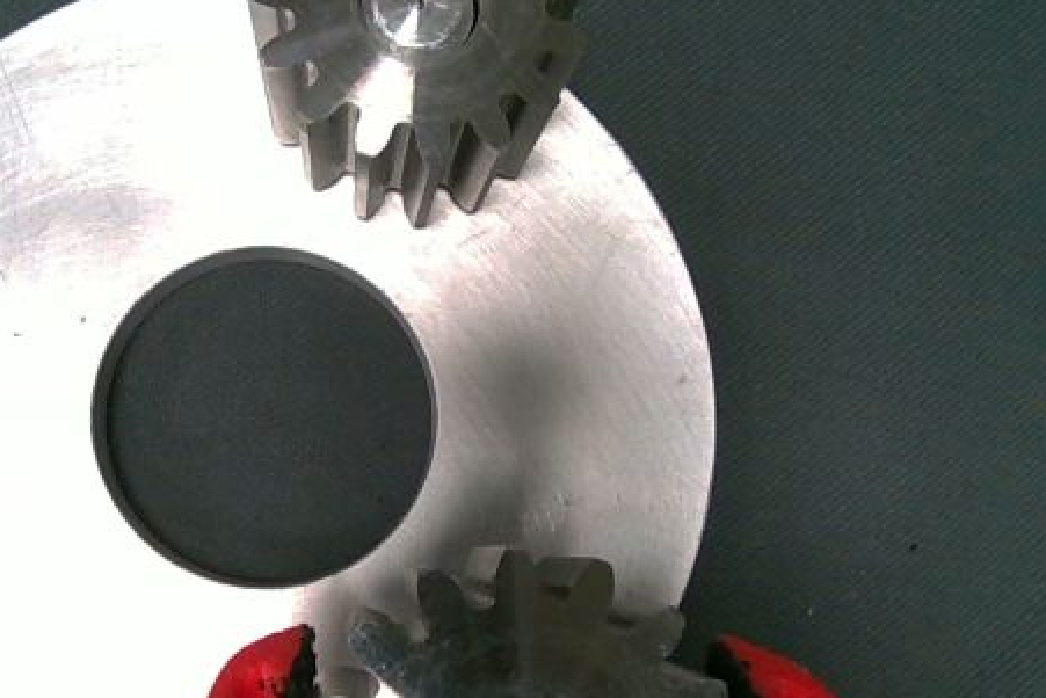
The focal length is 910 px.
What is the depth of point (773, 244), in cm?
14.2
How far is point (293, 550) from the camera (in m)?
0.14
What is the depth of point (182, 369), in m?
0.14
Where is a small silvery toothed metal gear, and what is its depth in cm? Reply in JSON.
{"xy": [420, 49], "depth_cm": 11.0}
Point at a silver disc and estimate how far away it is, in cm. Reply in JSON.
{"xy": [103, 154], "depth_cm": 13.1}
